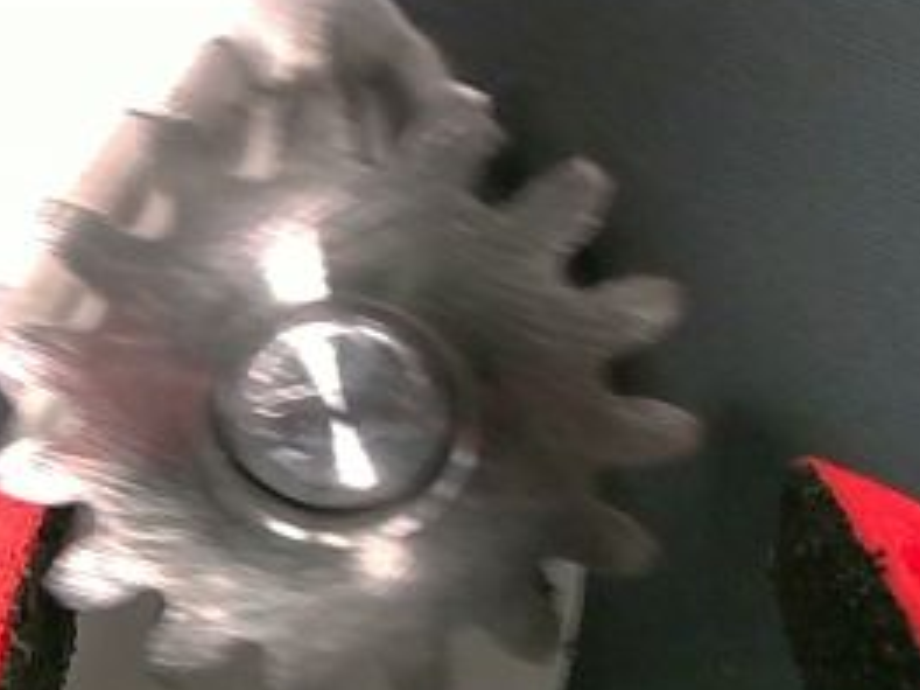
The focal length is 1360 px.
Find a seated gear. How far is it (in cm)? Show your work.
Location: (341, 390)
Edge pixels: (90, 319), (645, 465)
Span in pixels = sqrt((645 - 90)^2 + (465 - 319)^2) = 574 px
True span ≈ 3.6 cm
Depth = focal length * true span / span in pixels = 1360 * 3.6 / 574 = 8.5 cm
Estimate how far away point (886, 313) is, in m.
0.113
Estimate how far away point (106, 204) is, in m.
0.090
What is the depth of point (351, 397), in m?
0.082
